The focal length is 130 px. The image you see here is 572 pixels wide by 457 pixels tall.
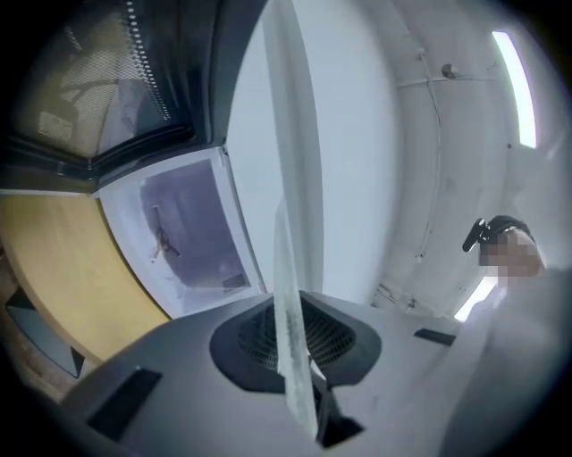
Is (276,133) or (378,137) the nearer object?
(276,133)

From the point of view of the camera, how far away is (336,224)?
87.9cm

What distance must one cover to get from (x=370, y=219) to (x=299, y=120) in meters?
1.014

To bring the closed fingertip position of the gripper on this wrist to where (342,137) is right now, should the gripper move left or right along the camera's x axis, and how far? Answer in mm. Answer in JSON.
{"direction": "right", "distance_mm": 324}

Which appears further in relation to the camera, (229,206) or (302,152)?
(302,152)

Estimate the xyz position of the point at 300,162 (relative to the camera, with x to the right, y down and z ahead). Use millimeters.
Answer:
(80, -400, 779)

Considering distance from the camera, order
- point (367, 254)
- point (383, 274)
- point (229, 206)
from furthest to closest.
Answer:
point (383, 274), point (367, 254), point (229, 206)

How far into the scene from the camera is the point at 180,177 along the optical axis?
34.0 centimetres

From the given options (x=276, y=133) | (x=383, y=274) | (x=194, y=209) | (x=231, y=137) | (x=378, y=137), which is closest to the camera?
(x=194, y=209)

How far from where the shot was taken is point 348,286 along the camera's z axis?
1.330 m

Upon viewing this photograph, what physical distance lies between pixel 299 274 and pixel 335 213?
576 mm

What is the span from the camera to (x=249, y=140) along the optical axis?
1.953ft

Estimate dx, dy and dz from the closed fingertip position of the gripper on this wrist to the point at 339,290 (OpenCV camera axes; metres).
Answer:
(0.509, 0.589, 1.122)

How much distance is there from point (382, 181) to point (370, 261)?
0.934 metres

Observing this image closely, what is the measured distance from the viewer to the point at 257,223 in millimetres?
758

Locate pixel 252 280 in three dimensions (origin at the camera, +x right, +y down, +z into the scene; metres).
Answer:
(-0.081, 0.124, 0.292)

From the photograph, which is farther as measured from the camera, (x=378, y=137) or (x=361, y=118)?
(x=378, y=137)

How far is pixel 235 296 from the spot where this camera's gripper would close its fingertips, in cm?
24.0

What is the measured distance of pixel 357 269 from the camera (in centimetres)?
132.0

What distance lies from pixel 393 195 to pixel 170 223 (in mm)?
1952

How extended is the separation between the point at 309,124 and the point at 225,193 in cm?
68.5

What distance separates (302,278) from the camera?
1.120 meters

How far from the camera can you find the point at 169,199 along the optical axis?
0.349 m

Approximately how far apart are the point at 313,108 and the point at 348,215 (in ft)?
2.340

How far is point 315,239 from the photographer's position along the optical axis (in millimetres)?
920

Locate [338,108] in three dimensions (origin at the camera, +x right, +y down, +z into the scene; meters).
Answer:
(0.297, -0.698, 0.613)

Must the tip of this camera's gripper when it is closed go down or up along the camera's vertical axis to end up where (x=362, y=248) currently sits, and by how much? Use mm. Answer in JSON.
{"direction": "down", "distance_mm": 162}
